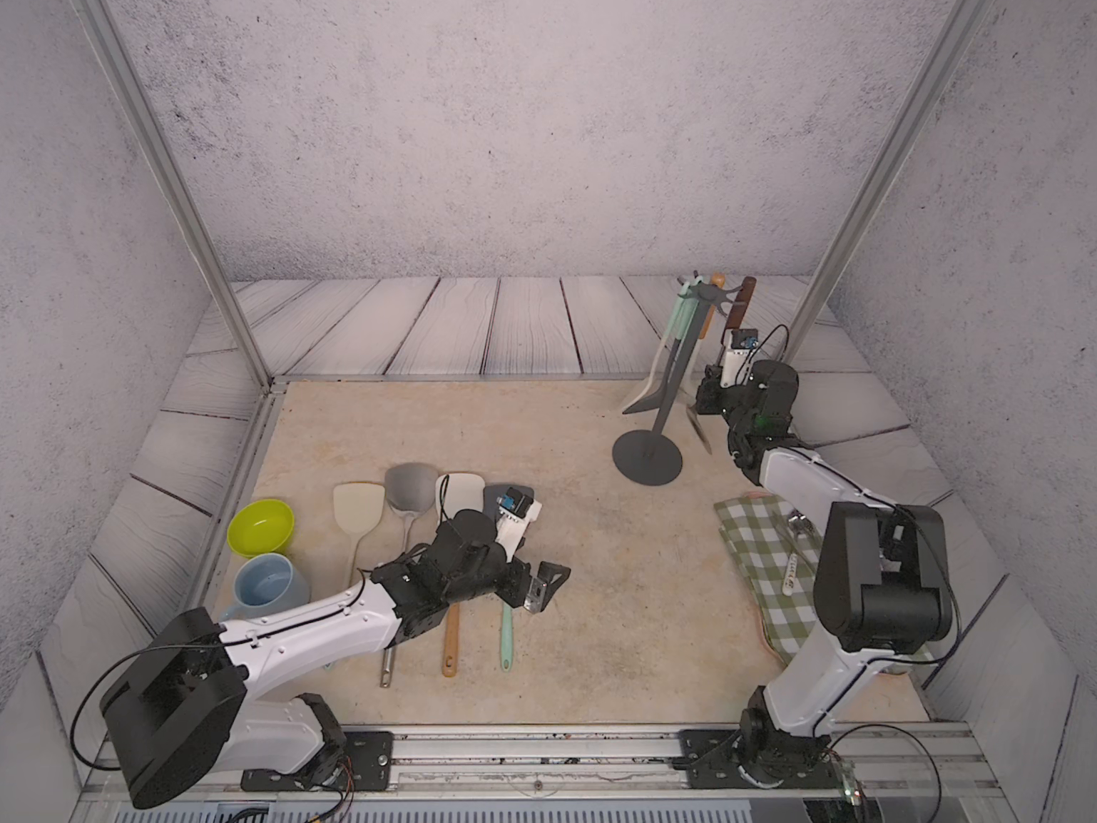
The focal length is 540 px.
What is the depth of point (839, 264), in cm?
101.9
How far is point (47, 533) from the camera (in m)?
0.66
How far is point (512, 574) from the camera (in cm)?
70.8
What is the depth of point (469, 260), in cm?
105.4
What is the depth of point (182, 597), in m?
0.96
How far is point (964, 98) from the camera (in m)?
0.77
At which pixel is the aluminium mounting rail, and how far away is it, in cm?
(441, 775), 73.8 cm
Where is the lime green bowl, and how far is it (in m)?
(261, 526), 0.978 m
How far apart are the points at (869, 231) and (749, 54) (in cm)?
39.6
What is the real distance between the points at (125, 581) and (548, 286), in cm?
88.5
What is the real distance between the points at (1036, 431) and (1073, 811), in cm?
44.9
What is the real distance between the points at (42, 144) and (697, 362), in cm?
97.8
